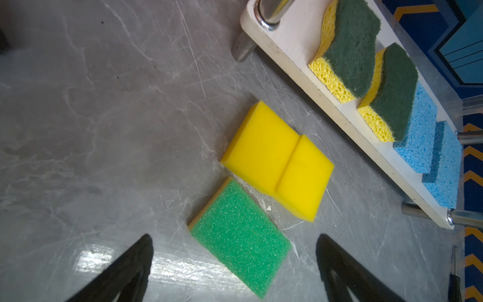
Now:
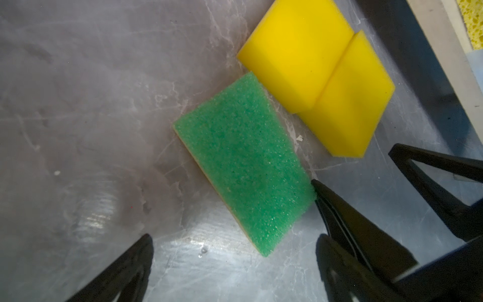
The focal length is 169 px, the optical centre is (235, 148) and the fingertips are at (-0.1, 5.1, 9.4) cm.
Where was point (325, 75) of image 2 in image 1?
[281, 169]
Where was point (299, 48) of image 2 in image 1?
[260, 157]
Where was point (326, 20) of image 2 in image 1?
[278, 133]
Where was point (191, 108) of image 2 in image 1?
[190, 204]
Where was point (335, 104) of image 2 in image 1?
[290, 189]
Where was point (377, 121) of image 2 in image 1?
[322, 193]
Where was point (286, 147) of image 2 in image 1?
[264, 220]
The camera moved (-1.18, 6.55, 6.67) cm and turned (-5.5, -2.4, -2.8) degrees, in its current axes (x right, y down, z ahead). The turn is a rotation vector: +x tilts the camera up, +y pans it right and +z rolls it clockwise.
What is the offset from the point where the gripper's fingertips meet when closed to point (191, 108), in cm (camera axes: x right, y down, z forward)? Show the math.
Match in image 1: (190, 204)
Lens distortion: small, but non-square pixels can throw off triangulation
Depth ≈ 12.7 cm
Right of the camera ≈ -3.4 cm
Down from the camera ≈ -2.8 cm
From the fingertips = (right, down, depth) - fingertips = (-3.4, -2.8, 12.7) - (-0.1, 5.1, 9.4) = (-3.3, -7.9, 3.3) cm
If I closed now, would that point be between the fingertips? no
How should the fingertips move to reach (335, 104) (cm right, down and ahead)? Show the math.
Match in image 1: (290, 189)
Lens distortion: small, but non-square pixels can throw off triangulation
Depth ≈ 14.5 cm
Right of the camera ≈ 8.6 cm
Down from the camera ≈ -3.5 cm
From the fingertips = (right, down, depth) - fingertips = (8.6, -3.5, 14.5) - (-0.1, 5.1, 9.4) = (8.7, -8.6, 5.1) cm
If I closed now, would that point be between the fingertips? no
